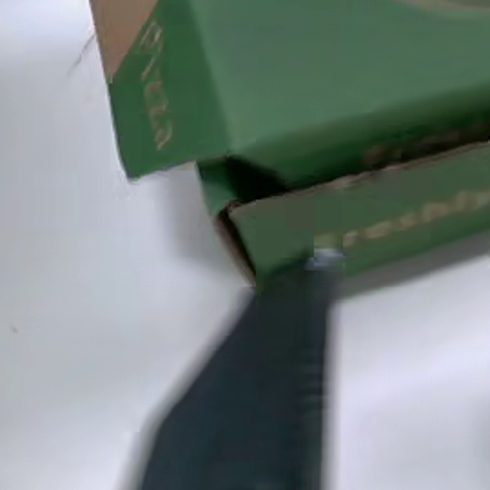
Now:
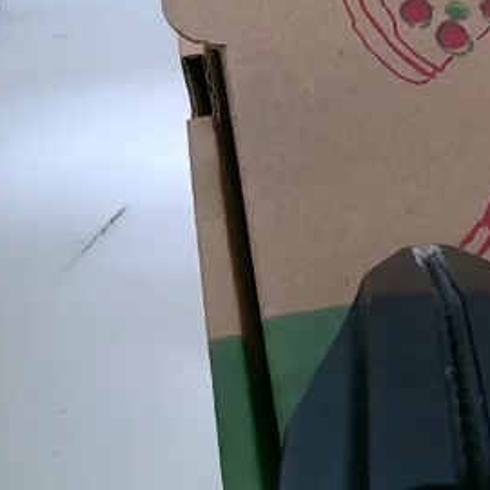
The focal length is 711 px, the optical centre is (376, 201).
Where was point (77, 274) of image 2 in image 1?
[72, 81]
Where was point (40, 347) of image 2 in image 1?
[54, 132]
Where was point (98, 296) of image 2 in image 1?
[92, 93]
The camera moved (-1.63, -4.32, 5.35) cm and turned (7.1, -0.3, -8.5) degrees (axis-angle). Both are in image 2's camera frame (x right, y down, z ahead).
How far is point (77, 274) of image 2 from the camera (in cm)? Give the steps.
Match in image 1: (72, 81)
Lens distortion: small
Corrected for the turn = (72, 81) rotated by (-7.1, 0.3, 8.5) degrees = (96, 128)
Shift in y = 128 − 274 = -146 px
Pixels from centre = 128 − 201 = -73 px
Depth = (focal length × move down − pixels from centre × move ahead) / shift = (711 × (-4.32) − (-73) × 5.35) / (-146) = (-3071.52 − (-390.55)) / (-146) = -2680.97 / (-146) = 18.4 cm
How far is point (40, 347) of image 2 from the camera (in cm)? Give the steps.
Match in image 1: (54, 132)
Lens distortion: small
Corrected for the turn = (54, 132) rotated by (-7.1, 0.3, 8.5) degrees = (68, 174)
Shift in y = 174 − 347 = -173 px
Pixels from centre = 174 − 201 = -27 px
Depth = (focal length × move down − pixels from centre × move ahead) / shift = (711 × (-4.32) − (-27) × 5.35) / (-173) = (-3071.52 − (-144.45)) / (-173) = -2927.07 / (-173) = 16.9 cm
